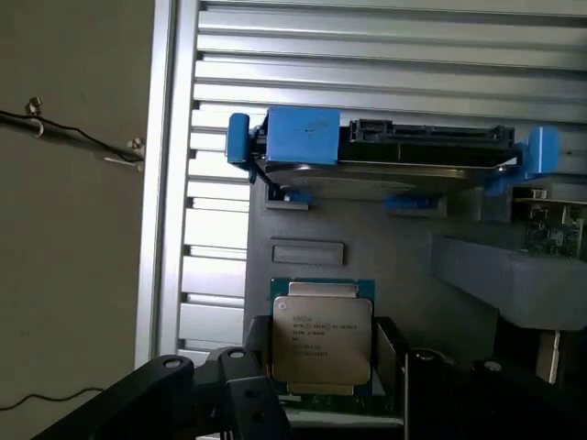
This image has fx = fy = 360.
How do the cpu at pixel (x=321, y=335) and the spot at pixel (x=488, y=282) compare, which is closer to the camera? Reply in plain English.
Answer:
The cpu at pixel (x=321, y=335), it seems.
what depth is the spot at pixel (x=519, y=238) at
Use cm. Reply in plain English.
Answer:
Roughly 25.2 cm.
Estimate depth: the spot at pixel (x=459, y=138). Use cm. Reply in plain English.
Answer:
It's about 12.8 cm away.
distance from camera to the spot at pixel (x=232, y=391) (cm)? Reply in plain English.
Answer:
Close to 8.2 cm.
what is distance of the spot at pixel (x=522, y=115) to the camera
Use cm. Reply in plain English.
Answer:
Around 27.4 cm.
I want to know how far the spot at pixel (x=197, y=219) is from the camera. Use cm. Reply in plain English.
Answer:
Looks like 29.0 cm.
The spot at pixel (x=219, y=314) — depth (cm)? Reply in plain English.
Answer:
Roughly 29.1 cm.
